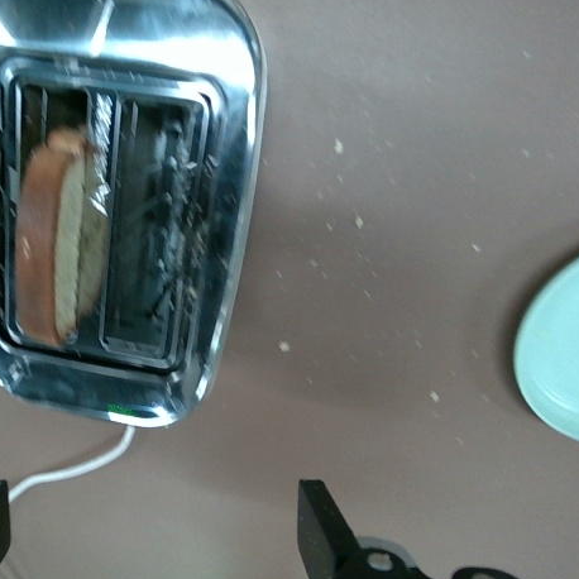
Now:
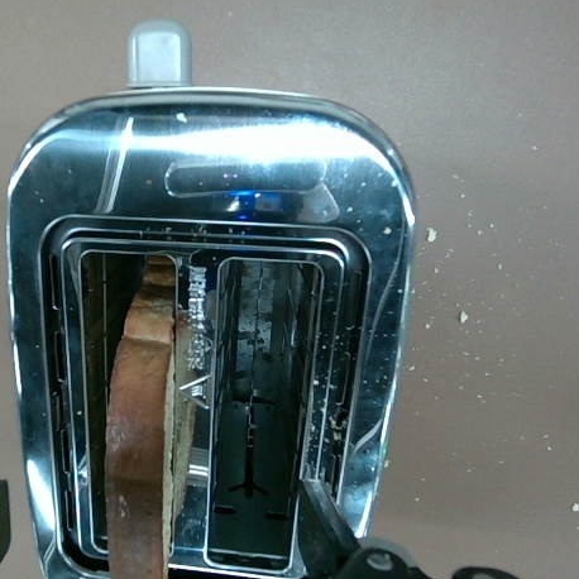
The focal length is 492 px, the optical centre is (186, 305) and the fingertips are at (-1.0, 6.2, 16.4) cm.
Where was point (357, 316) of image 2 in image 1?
[216, 149]
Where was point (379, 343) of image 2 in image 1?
[230, 170]
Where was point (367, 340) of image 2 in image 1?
[221, 167]
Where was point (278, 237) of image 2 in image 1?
[164, 79]
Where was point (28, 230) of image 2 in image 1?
out of view
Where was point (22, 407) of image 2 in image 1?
out of view
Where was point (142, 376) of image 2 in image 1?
[50, 161]
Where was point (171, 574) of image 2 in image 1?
[76, 356]
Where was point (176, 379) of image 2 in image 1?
[85, 188]
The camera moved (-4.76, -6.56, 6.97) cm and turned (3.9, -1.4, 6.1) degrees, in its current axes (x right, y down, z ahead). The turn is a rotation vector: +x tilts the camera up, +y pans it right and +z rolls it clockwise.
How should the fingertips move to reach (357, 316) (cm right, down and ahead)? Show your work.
In image 1: (216, 149)
Lens distortion: small
With the camera's turn undone = (216, 149) rotated by (-3.9, 1.4, -6.1) degrees = (213, 182)
Parallax in x = 213 - 357 = -144 px
Pixels from centre = 213 - 186 = 27 px
Depth = (focal length × move right - pixels from centre × move ahead) / parallax = (492 × (-4.76) - 27 × 6.97) / (-144) = (-2341.92 - 188.19) / (-144) = -2530.11 / (-144) = 17.6 cm
Right of the camera = (x - centre x) × depth / focal length = (357 - 186) × 17.6 / 492 = 6.1 cm
Down from the camera = (y - centre y) × depth / focal length = (316 - 305) × 17.6 / 492 = 0.4 cm
Offset = (right, down, depth) - fingertips = (6.1, 0.4, 17.6) - (-1.0, 6.2, 16.4) = (7.1, -5.8, 1.2) cm
If I closed now, would that point be between the fingertips? no
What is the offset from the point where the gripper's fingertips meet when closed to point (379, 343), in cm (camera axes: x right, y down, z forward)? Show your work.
In image 1: (230, 170)
Lens distortion: small
With the camera's turn undone = (230, 170) rotated by (-3.9, 1.4, -6.1) degrees = (229, 201)
Parallax in x = 229 - 379 = -150 px
Pixels from centre = 229 - 186 = 43 px
Depth = (focal length × move right - pixels from centre × move ahead) / parallax = (492 × (-4.76) - 43 × 6.97) / (-150) = (-2341.92 - 299.71) / (-150) = -2641.63 / (-150) = 17.6 cm
Right of the camera = (x - centre x) × depth / focal length = (379 - 186) × 17.6 / 492 = 6.9 cm
Down from the camera = (y - centre y) × depth / focal length = (343 - 305) × 17.6 / 492 = 1.4 cm
Offset = (right, down, depth) - fingertips = (6.9, 1.4, 17.6) - (-1.0, 6.2, 16.4) = (7.9, -4.8, 1.2) cm
If I closed now, would that point be between the fingertips? no
